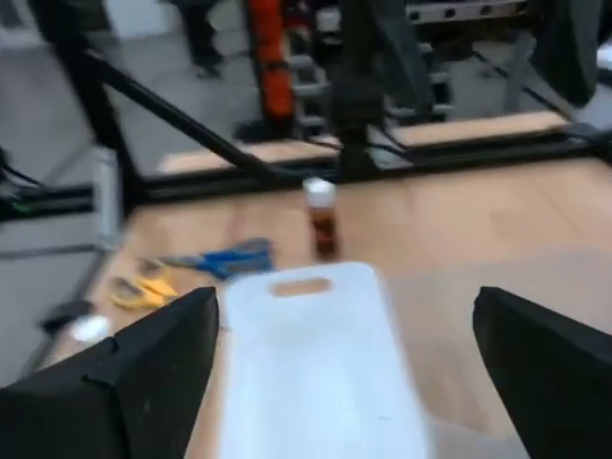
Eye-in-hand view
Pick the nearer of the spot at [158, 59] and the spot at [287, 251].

spot at [287, 251]

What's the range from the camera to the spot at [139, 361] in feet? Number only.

0.2

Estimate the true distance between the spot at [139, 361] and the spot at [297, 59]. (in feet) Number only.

7.5

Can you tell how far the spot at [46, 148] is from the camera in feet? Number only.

9.8

